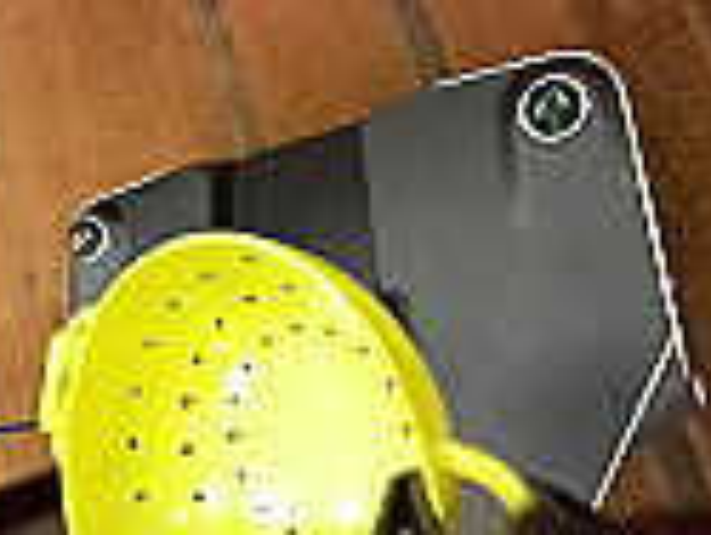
Is the surface at [116, 162] or is the surface at [435, 281] the farther one from the camera? Use a full sentence.
Of the surface at [116, 162] and the surface at [435, 281], the one farther from the camera is the surface at [116, 162].
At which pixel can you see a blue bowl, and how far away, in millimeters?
I can't answer that: there isn't a blue bowl in the photo.
Give a pixel on a yellow-green bowl, and its distance along the optical axis in millimeters.
[230, 384], 182 mm
